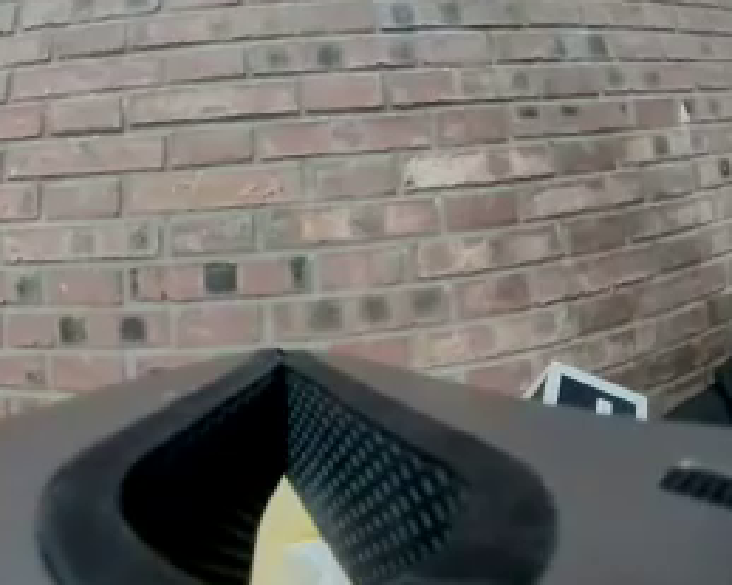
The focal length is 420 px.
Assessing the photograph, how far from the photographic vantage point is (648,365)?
0.69 meters

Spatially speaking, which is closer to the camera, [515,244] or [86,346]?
[86,346]

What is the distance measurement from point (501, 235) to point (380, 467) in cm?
57.1

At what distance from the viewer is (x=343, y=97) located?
0.54 m

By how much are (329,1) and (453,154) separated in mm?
289

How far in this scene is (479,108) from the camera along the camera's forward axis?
1.910ft

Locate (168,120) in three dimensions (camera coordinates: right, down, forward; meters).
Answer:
(-0.263, -0.221, 0.494)

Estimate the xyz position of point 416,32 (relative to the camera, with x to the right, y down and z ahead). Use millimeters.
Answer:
(88, -370, 550)

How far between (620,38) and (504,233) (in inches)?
16.73

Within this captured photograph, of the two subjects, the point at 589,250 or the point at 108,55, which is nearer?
the point at 108,55

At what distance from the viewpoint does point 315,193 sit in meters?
0.55

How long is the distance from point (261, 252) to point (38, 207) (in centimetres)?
32.0

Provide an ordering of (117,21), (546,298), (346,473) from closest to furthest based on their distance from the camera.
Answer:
(346,473) → (117,21) → (546,298)

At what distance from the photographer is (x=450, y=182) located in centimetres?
58.5

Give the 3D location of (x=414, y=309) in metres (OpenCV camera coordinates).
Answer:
(0.064, 0.023, 0.594)

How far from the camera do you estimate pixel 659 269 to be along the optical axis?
0.68m

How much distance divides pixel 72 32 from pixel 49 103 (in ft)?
0.38

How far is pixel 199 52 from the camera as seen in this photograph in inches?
19.25

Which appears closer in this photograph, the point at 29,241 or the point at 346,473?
the point at 346,473

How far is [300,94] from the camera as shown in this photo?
0.53m

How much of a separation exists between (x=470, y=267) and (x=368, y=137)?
22.7 cm

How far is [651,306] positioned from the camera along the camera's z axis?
0.68 meters

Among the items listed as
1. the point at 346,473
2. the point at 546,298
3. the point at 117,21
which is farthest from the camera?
the point at 546,298
